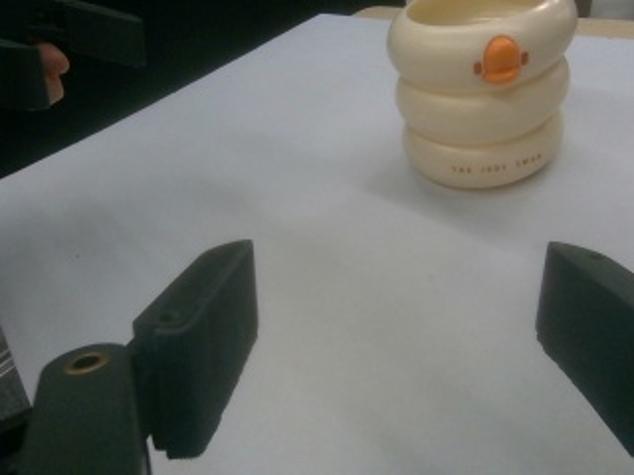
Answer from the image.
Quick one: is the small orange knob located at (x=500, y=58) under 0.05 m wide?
Yes

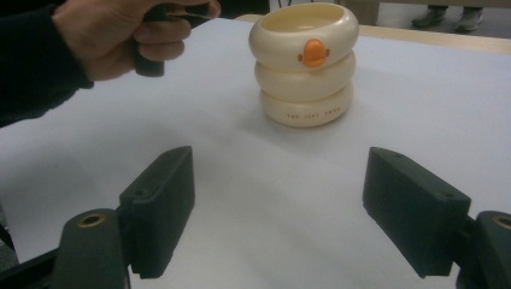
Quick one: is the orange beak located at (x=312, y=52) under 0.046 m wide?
Yes

